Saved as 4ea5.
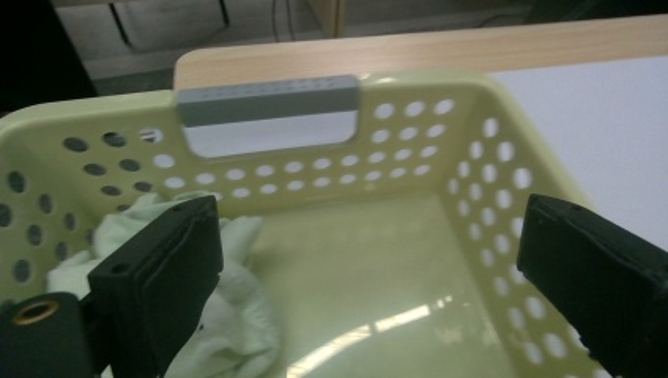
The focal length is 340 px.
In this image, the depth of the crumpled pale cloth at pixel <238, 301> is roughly 5.5 in.
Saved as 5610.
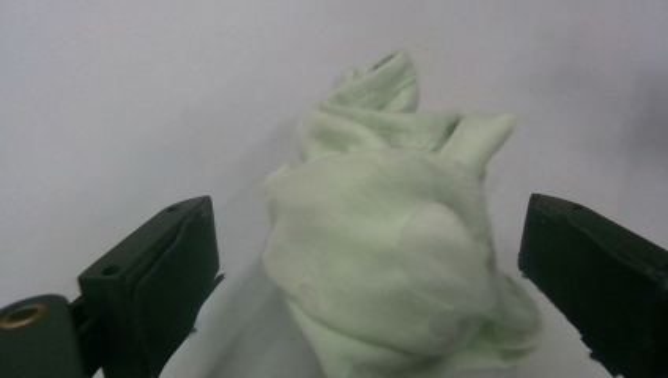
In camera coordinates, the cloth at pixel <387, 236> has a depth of 2.9 in.
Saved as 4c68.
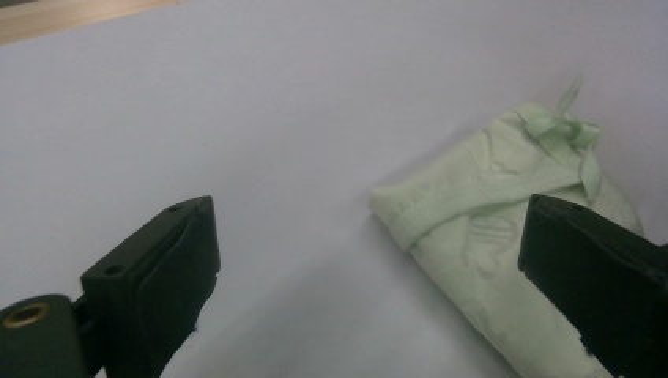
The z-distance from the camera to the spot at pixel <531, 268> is 3.2 in.
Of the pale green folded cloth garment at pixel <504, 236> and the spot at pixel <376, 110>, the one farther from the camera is the spot at pixel <376, 110>.
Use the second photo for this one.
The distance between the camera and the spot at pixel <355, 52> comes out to 7.6 in.
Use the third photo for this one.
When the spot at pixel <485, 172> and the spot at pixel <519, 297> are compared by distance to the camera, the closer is the spot at pixel <519, 297>.
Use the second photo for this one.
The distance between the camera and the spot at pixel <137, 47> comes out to 7.0 in.
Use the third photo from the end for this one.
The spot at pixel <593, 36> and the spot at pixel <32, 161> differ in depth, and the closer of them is the spot at pixel <32, 161>.
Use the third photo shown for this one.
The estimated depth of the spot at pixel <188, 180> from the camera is 6.5 in.
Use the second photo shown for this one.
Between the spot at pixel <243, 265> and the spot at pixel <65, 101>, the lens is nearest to the spot at pixel <243, 265>.
